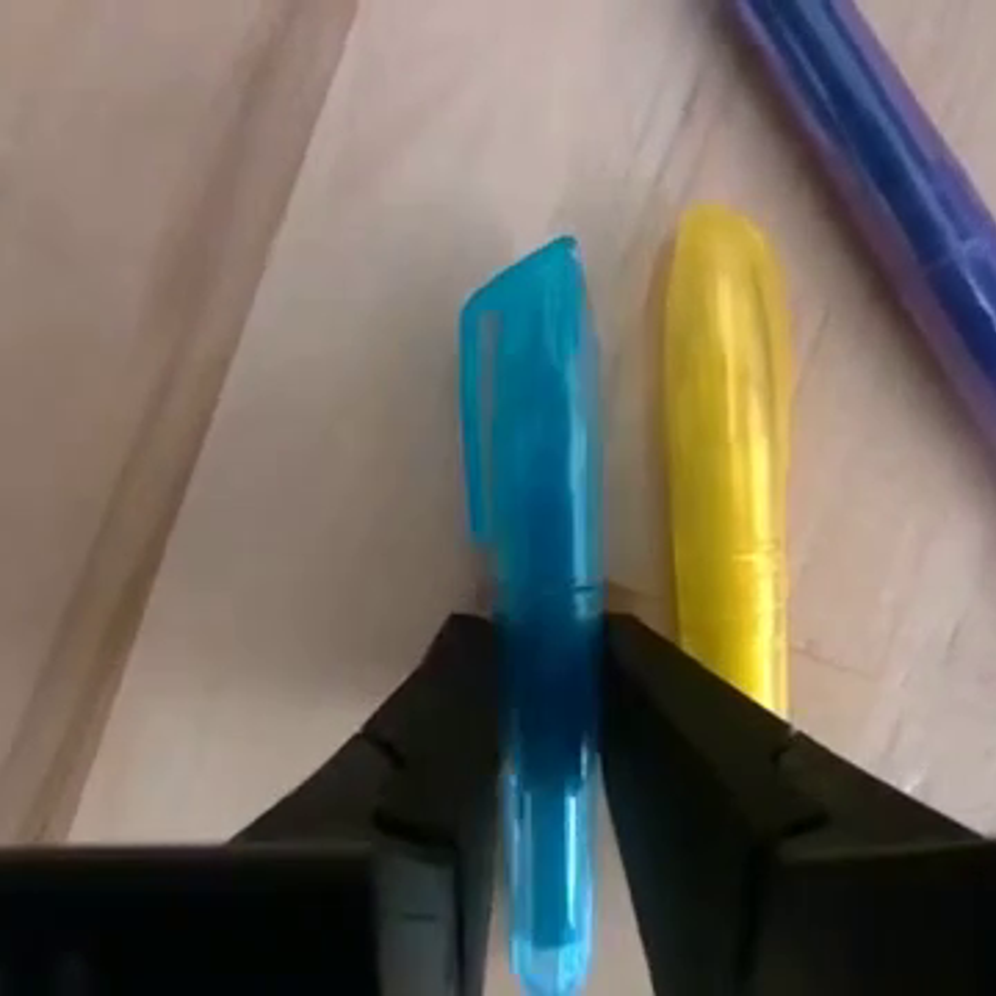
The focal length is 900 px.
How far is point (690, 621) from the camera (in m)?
0.092
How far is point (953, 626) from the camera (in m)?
0.094
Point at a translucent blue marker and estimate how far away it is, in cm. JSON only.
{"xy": [529, 410], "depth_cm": 8.5}
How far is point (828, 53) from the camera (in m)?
0.081
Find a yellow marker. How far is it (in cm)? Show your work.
Pixel: (726, 322)
Edge pixels: (668, 460), (787, 460)
Size in the image = 787 - 668 = 119 px
True size ≈ 1.1 cm
Depth = focal length * true size / size in the image = 900 * 1.1 / 119 = 8.3 cm
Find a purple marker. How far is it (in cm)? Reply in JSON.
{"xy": [972, 300], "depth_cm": 8.4}
